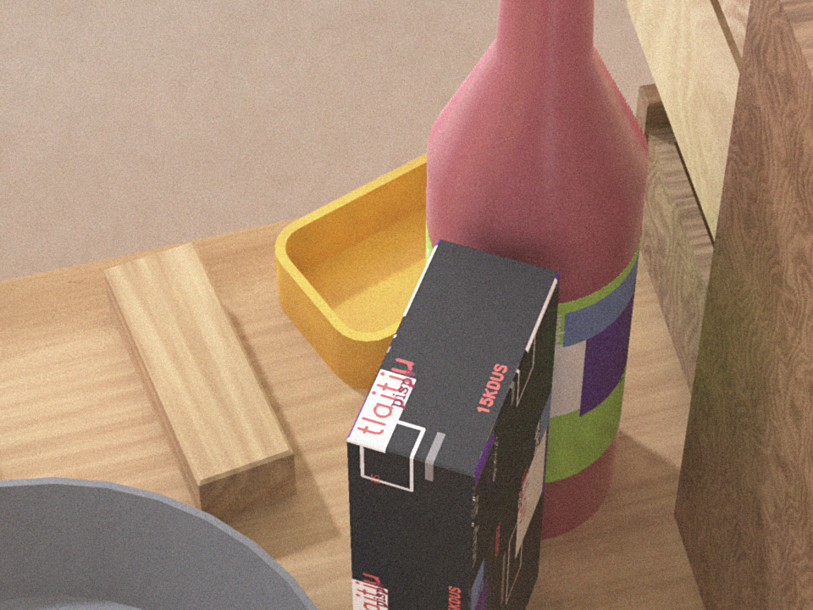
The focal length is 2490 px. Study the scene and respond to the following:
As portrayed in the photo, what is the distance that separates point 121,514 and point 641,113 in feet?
0.86

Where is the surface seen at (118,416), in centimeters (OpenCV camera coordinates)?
(-11.7, 4.5, 101.1)

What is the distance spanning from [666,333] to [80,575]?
0.869 ft

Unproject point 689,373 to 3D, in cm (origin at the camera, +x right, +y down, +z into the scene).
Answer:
(11.4, 2.7, 99.8)

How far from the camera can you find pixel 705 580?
3.103 feet

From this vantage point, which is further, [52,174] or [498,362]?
[52,174]

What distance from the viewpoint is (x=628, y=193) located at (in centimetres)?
83.4

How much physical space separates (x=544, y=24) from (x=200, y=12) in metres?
0.45

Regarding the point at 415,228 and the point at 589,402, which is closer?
the point at 589,402

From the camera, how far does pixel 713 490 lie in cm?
90.8

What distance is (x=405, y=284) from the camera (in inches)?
41.29

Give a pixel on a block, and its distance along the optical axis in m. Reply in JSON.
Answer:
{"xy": [201, 383], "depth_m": 0.982}

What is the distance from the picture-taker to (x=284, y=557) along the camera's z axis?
0.97 meters

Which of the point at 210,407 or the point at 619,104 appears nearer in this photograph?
the point at 619,104

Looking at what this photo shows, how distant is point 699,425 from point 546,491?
69 millimetres

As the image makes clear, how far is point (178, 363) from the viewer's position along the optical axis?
0.99 meters

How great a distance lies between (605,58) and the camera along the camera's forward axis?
1308 mm

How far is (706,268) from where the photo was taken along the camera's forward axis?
95.4cm
